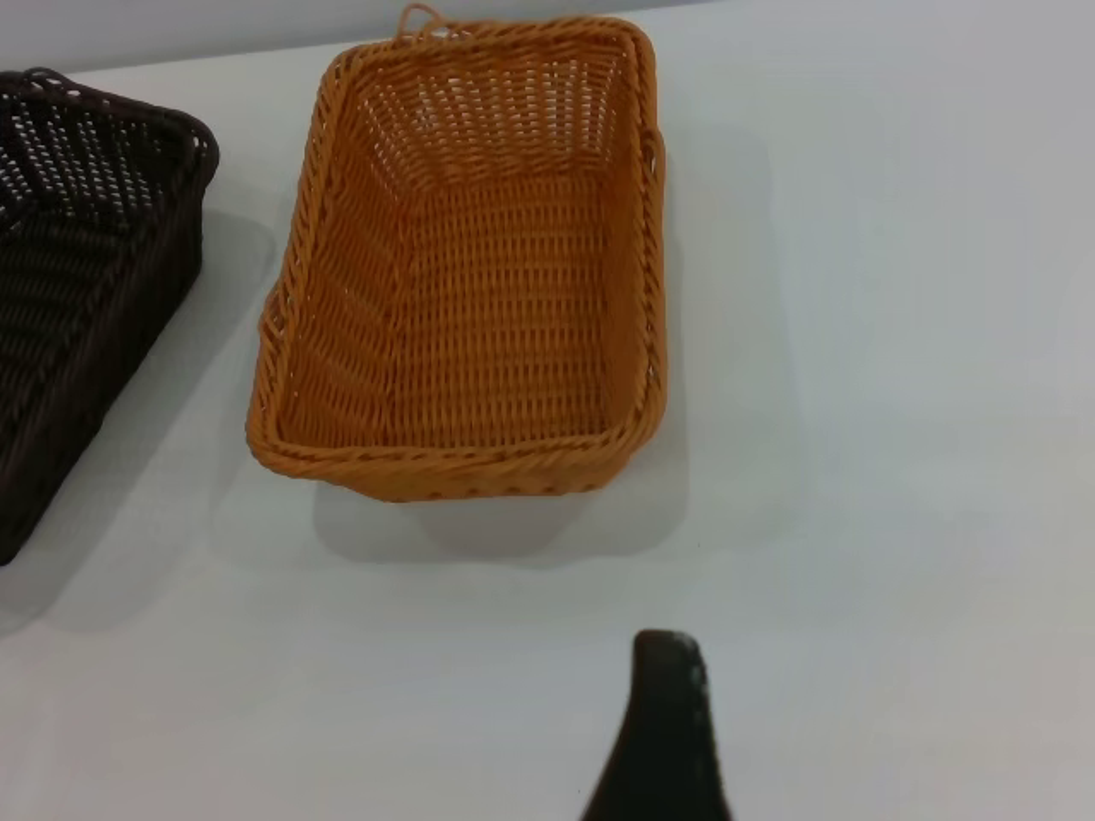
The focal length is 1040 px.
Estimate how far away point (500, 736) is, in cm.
46.5
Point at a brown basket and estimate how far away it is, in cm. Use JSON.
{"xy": [462, 329], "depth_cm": 57.6}
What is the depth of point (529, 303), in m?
0.579
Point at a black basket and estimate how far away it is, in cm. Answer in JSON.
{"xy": [105, 171], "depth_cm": 62.9}
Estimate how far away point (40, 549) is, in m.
0.549
